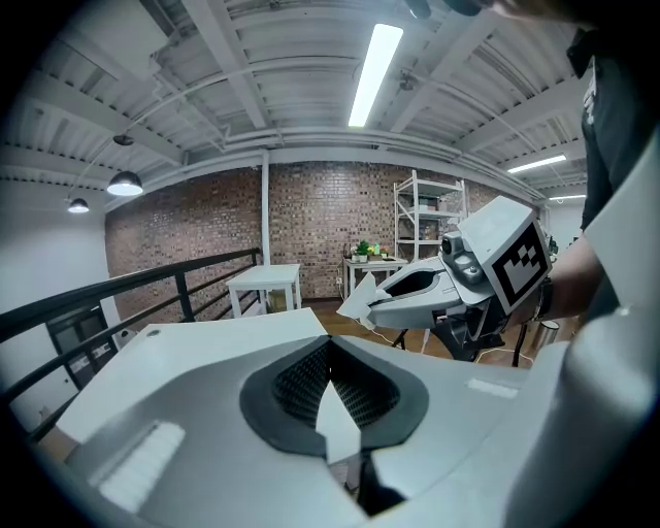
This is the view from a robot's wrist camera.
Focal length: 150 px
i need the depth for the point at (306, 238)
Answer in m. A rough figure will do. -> 2.41 m
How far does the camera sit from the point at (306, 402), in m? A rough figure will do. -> 0.08 m
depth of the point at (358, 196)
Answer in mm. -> 2374 mm
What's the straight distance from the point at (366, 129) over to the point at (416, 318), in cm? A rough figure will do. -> 252 cm
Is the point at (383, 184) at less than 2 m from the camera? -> no
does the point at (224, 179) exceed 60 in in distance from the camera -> yes
